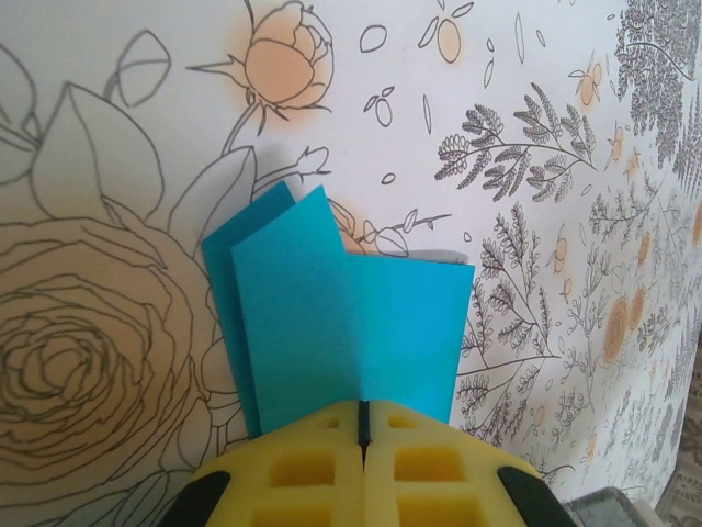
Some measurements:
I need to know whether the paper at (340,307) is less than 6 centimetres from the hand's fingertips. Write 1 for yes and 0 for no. 1
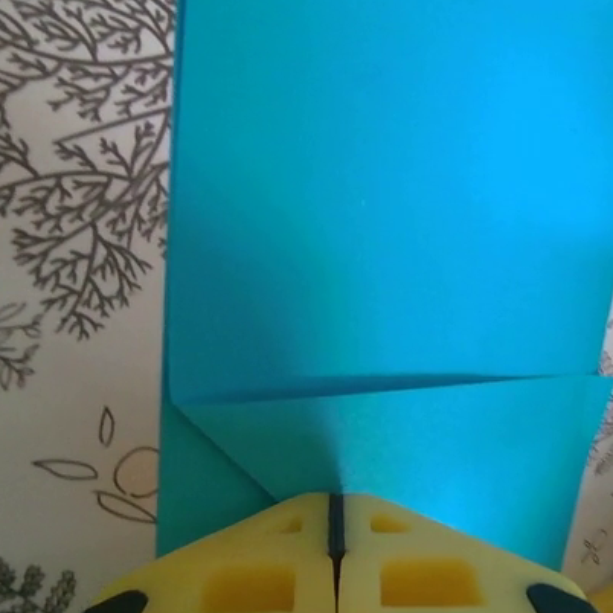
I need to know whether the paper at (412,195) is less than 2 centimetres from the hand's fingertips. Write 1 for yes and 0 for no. 0
